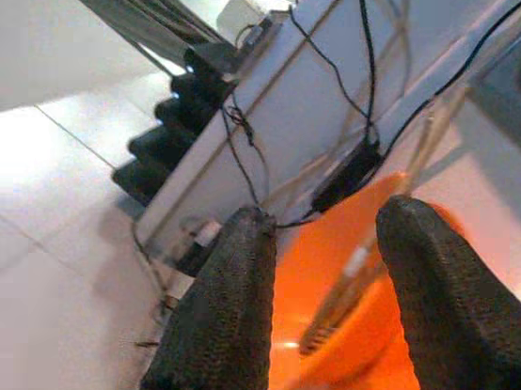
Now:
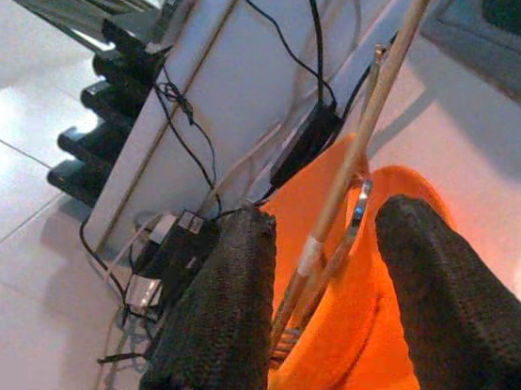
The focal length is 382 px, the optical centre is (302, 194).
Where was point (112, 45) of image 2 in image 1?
[189, 69]
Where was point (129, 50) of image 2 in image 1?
[204, 75]
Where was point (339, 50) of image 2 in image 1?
[388, 96]
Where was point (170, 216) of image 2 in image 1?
[214, 223]
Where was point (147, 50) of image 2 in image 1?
[223, 78]
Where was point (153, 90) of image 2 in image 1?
[220, 112]
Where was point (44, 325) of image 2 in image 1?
[92, 306]
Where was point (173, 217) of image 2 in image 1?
[217, 225]
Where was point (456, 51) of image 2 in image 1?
[492, 112]
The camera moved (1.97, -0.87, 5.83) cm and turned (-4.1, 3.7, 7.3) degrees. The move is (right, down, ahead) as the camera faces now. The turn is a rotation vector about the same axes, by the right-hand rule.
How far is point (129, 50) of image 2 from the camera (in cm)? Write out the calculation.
In image 1: (204, 75)
Lens distortion: small
With the camera's turn undone = (204, 75) rotated by (4.1, -3.7, -7.3) degrees = (158, 57)
Disparity in x = 158 - 129 = 29 px
Pixels from centre = 158 - 302 = -144 px
Depth = (focal length · move right - pixels from centre · move ahead) / disparity = (382 · 1.97 - (-144) · 5.83) / 29 = (752.54 - (-839.52)) / 29 = 1592.06 / 29 = 54.9 cm
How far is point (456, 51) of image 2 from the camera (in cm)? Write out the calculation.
In image 1: (492, 112)
Lens distortion: small
With the camera's turn undone = (492, 112) rotated by (4.1, -3.7, -7.3) degrees = (452, 64)
Disparity in y = 64 - 51 = 13 px
Pixels from centre = 64 - 194 = -130 px
Depth = (focal length · move down - pixels from centre · move ahead) / disparity = (382 · (-0.87) - (-130) · 5.83) / 13 = (-332.34 - (-757.9)) / 13 = 425.56 / 13 = 32.7 cm
